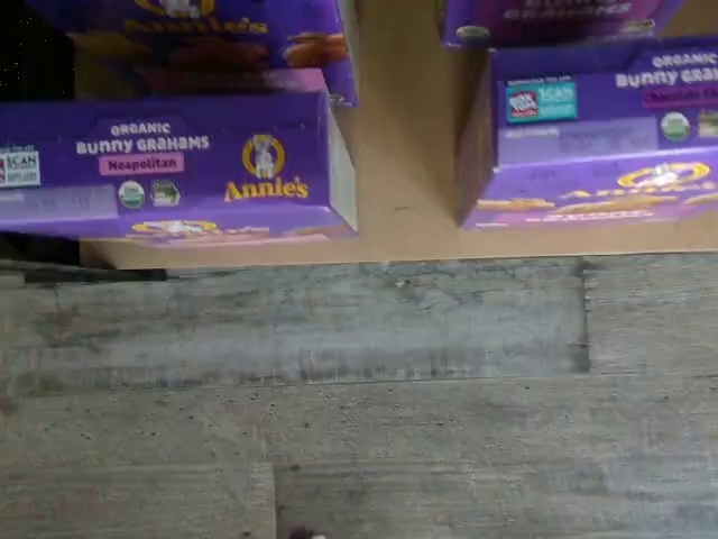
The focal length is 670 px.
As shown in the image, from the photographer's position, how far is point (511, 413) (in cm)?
50.8

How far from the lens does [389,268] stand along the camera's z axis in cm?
52.1

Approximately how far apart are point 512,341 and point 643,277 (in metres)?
0.11

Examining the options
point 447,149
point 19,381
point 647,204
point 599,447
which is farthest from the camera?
point 19,381

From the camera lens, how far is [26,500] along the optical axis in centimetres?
53.0

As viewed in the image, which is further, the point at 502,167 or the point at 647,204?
the point at 647,204

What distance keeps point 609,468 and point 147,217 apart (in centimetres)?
39.2

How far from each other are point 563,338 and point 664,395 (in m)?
0.08

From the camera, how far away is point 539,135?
0.812 ft

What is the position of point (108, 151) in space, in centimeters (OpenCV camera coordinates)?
(-9.7, -4.8, 25.3)

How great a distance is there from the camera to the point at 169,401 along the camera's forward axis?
526 mm

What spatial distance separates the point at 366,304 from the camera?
1.707 ft

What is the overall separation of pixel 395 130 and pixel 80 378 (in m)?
0.31

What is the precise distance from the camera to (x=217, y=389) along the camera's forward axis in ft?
1.72

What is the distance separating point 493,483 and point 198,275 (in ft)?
0.90

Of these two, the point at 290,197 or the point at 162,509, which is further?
the point at 162,509

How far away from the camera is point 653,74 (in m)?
0.24

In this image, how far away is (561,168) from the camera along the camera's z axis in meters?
0.26

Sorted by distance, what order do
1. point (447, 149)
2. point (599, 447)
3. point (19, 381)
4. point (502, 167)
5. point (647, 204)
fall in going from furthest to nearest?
point (19, 381) → point (599, 447) → point (447, 149) → point (647, 204) → point (502, 167)

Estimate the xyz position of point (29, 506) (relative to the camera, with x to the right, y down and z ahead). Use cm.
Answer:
(-26.4, 17.5, 52.9)

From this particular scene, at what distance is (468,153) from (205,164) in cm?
15.1

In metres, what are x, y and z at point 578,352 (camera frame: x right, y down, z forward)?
(0.157, 0.053, 0.508)

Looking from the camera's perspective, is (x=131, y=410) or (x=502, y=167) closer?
(x=502, y=167)
